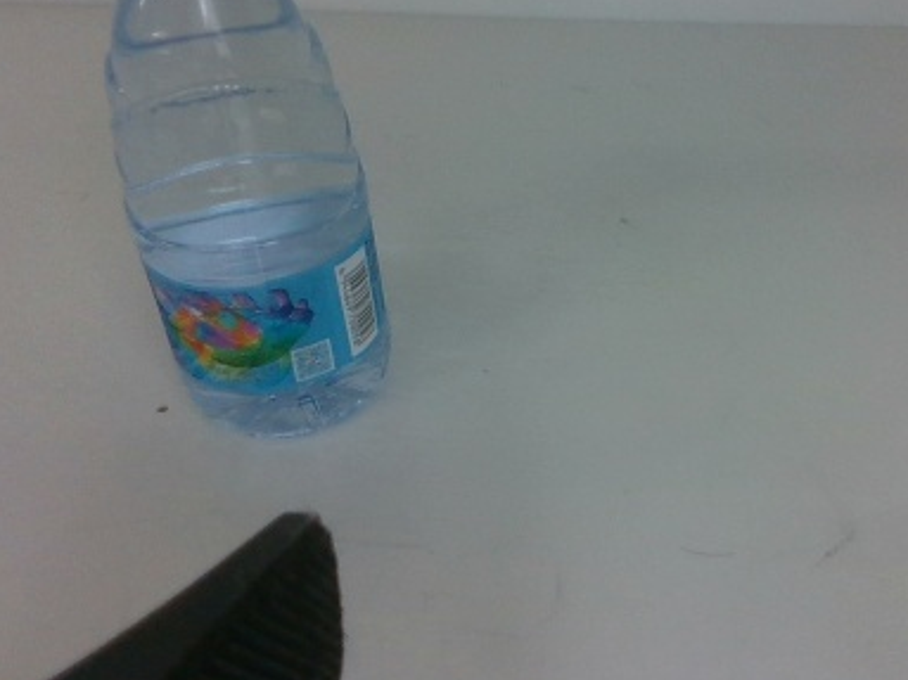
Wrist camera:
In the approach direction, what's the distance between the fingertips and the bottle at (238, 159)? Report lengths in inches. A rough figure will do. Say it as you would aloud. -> seven inches
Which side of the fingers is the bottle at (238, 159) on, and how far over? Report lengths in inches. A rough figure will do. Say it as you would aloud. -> left four inches
